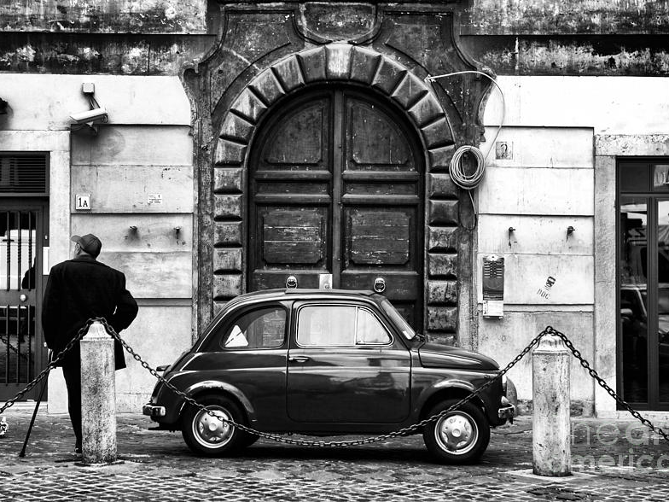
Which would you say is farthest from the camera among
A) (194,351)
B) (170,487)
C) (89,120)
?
(89,120)

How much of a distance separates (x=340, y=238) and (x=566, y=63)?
344 centimetres

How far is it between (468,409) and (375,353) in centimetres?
95

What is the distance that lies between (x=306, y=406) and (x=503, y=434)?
2818mm

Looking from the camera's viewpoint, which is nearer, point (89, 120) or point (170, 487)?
point (170, 487)

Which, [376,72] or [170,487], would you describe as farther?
[376,72]

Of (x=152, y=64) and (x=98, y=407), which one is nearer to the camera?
(x=98, y=407)

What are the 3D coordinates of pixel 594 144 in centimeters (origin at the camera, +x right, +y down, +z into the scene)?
(312, -127, 1317)

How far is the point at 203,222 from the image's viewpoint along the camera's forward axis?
13.1 m

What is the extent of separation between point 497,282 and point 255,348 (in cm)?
418

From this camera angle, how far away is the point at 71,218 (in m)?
13.0

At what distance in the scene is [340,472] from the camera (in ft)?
29.6

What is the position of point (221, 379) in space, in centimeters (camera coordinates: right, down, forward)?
(-100, 114, 971)

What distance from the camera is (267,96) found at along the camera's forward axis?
13077 mm

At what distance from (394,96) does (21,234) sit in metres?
4.82

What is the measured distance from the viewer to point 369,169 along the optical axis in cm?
1337

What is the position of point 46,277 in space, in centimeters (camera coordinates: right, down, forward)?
(-349, 33, 1322)

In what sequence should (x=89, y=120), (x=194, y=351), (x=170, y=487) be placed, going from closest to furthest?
(x=170, y=487) < (x=194, y=351) < (x=89, y=120)

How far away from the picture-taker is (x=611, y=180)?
13191mm

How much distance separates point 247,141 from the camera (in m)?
13.1

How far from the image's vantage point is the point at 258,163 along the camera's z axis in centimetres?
1333

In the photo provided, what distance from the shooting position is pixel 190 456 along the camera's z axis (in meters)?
9.78

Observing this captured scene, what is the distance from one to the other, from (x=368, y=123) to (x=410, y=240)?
151cm
